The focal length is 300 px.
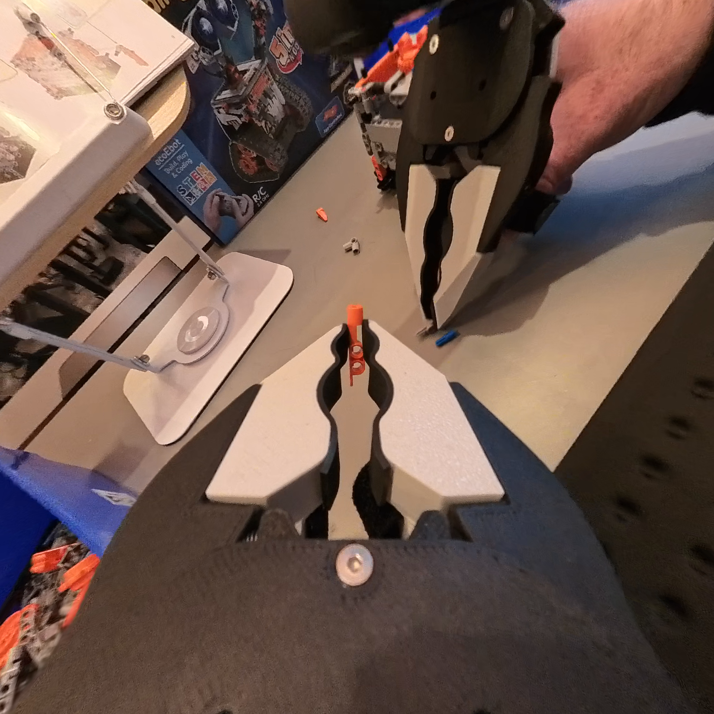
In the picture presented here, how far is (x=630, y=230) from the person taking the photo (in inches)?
7.78

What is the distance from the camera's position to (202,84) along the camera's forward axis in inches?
13.02

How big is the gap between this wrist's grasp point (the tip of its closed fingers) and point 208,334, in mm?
243

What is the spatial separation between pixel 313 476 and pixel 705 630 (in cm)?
15.0

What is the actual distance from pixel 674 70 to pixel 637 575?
0.722ft

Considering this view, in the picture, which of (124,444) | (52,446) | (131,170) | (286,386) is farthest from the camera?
(52,446)

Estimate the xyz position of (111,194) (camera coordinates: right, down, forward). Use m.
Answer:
(-0.182, -0.121, 0.223)

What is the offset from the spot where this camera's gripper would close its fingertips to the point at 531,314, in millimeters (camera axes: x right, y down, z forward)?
(117, -13, 49)

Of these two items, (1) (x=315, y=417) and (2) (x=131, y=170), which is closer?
(1) (x=315, y=417)

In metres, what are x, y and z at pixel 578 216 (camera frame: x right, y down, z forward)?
(0.161, -0.102, 0.218)

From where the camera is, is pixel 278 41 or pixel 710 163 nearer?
pixel 710 163

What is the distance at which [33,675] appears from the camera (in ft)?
0.696

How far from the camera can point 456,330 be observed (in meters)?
0.219

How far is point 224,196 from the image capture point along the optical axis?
0.401 metres

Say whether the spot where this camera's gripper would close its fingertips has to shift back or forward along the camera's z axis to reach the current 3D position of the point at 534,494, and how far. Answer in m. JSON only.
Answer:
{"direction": "back", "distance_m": 0.088}

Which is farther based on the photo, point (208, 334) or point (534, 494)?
point (208, 334)

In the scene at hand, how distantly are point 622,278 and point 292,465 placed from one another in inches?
8.92

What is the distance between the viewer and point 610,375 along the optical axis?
0.166m

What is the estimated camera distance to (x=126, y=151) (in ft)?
0.702

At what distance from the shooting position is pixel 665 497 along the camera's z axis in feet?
0.397

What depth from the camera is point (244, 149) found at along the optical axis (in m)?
0.388

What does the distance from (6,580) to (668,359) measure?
53.5cm

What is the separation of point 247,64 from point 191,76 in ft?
0.226

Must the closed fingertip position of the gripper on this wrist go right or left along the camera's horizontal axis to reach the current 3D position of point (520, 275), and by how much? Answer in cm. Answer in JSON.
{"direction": "right", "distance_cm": 11.8}

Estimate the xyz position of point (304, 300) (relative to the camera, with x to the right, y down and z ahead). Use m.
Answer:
(-0.054, -0.058, 0.307)

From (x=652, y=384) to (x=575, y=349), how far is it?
1.71 inches

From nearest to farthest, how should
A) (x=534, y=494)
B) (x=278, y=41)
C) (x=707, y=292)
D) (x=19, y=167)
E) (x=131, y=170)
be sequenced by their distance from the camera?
(x=534, y=494)
(x=707, y=292)
(x=19, y=167)
(x=131, y=170)
(x=278, y=41)
